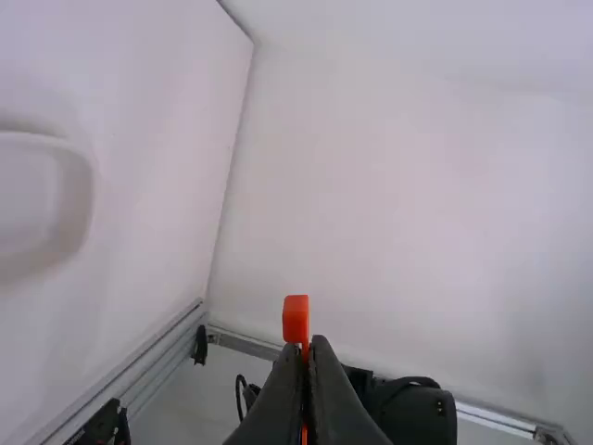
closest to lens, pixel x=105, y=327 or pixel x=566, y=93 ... pixel x=105, y=327
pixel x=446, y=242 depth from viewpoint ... 36.3 inches
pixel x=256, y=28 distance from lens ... 31.8 inches
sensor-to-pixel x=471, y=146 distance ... 34.5 inches
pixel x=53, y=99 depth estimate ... 14.6 inches
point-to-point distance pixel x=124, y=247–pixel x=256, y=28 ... 22.2 inches
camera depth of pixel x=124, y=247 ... 22.5 inches
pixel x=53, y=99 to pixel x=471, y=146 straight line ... 33.0 inches
